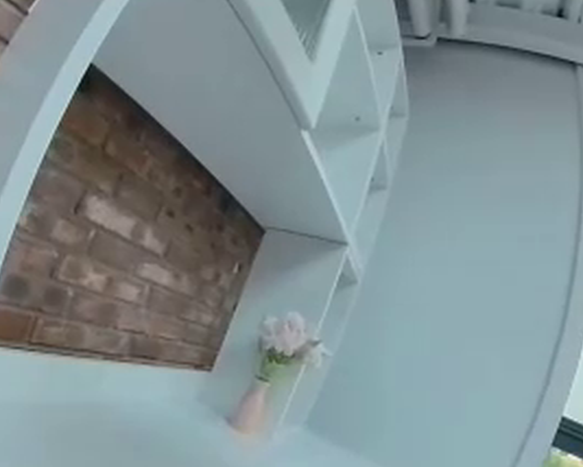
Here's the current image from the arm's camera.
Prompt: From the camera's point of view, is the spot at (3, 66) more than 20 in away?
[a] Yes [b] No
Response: [b] No

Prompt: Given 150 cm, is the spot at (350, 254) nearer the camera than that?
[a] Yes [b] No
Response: [a] Yes

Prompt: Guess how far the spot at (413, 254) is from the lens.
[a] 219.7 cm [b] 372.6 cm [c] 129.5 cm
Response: [c] 129.5 cm

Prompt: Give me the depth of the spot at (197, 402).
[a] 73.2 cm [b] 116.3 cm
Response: [a] 73.2 cm

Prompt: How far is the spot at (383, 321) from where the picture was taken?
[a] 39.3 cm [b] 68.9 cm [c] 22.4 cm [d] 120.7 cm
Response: [d] 120.7 cm

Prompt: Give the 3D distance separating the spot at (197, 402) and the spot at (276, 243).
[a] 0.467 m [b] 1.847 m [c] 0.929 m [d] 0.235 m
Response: [a] 0.467 m

